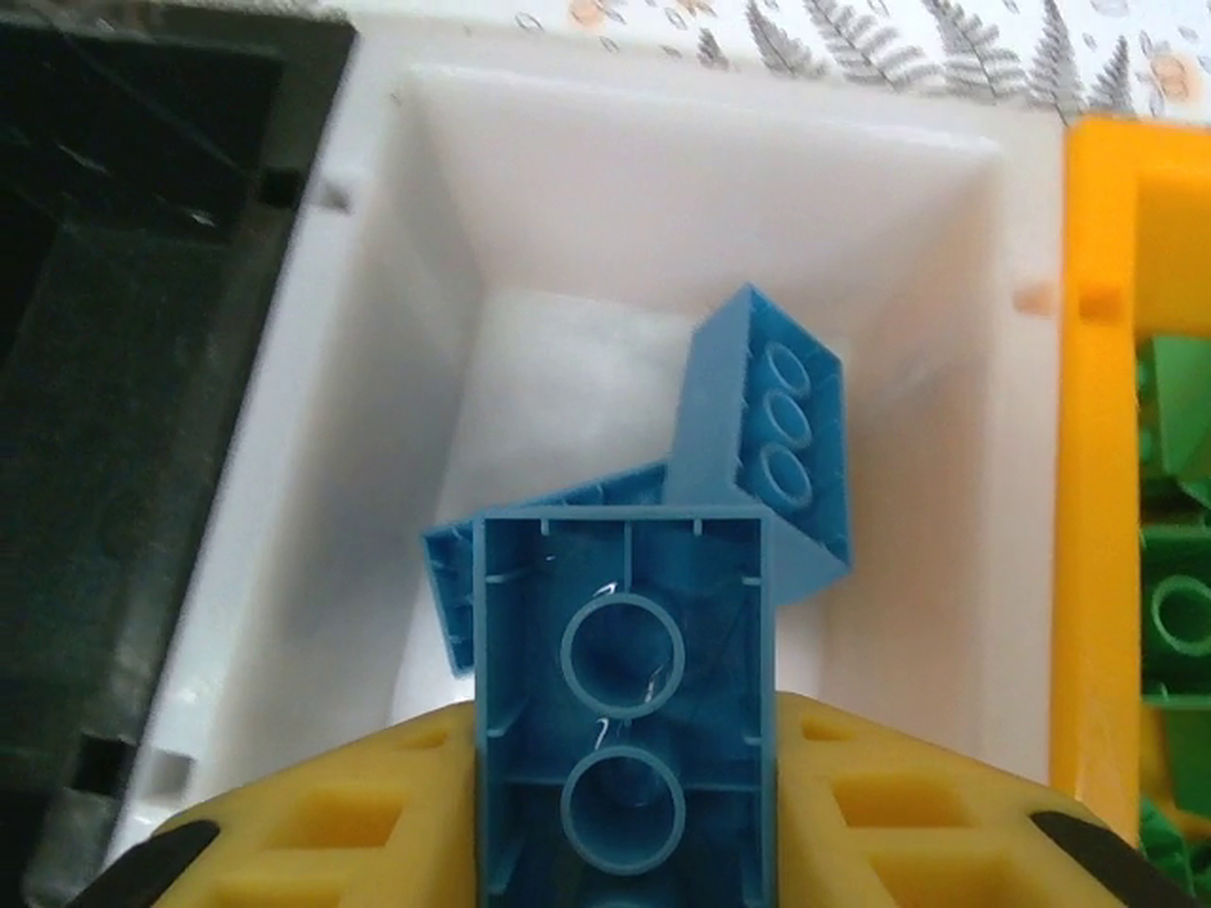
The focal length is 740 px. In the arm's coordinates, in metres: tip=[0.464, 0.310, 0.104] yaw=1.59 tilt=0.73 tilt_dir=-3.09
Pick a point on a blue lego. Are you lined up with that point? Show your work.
Blue lego: at (625, 681)
Going straight down, the gripper lands at: (620, 734)
Offset right in the picture ~ 0.000 m
Offset up in the picture ~ 0.007 m
Picture right, in the arm's axes = (cos(yaw), sin(yaw)) = (cos(1.59), sin(1.59)) = (-0.019, 1.000)
Picture up, in the arm's axes = (-sin(yaw), cos(yaw)) = (-1.000, -0.019)
Move = offset right * picture right + offset up * picture up = 0.000 * (-0.019, 1.000) + 0.007 * (-1.000, -0.019) = (-0.007, 0.000) m
Goal = tip + move = (0.464, 0.310) + (-0.007, 0.000) = (0.457, 0.310) m
Distance to move = sqrt((-0.007)**2 + 0.000**2) = 0.007 m
Lined up (within 0.02 m)? 0.007 < 0.02, so yes
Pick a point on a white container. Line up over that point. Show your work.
White container: at (568, 190)
Going straight down, the gripper lands at: (620, 734)
Offset right in the picture ~ -0.009 m
Offset up in the picture ~ 0.099 m
Picture right, in the arm's axes = (cos(yaw), sin(yaw)) = (cos(1.59), sin(1.59)) = (-0.019, 1.000)
Picture up, in the arm's axes = (-sin(yaw), cos(yaw)) = (-1.000, -0.019)
Move = offset right * picture right + offset up * picture up = -0.009 * (-0.019, 1.000) + 0.099 * (-1.000, -0.019) = (-0.099, -0.011) m
Goal = tip + move = (0.464, 0.310) + (-0.099, -0.011) = (0.365, 0.299) m
Distance to move = sqrt((-0.099)**2 + (-0.011)**2) = 0.100 m
Lined up before the move (within 0.02 m)? 0.100 >= 0.02, so no
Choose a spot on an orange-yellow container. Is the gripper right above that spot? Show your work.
Orange-yellow container: at (1098, 379)
Going straight down, the gripper lands at: (620, 734)
Offset right in the picture ~ 0.071 m
Offset up in the picture ~ 0.048 m
Picture right, in the arm's axes = (cos(yaw), sin(yaw)) = (cos(1.59), sin(1.59)) = (-0.019, 1.000)
Picture up, in the arm's axes = (-sin(yaw), cos(yaw)) = (-1.000, -0.019)
Move = offset right * picture right + offset up * picture up = 0.071 * (-0.019, 1.000) + 0.048 * (-1.000, -0.019) = (-0.049, 0.070) m
Goal = tip + move = (0.464, 0.310) + (-0.049, 0.070) = (0.415, 0.380) m
Distance to move = sqrt((-0.049)**2 + 0.070**2) = 0.085 m
Lined up (within 0.02 m)? 0.085 >= 0.02, so no
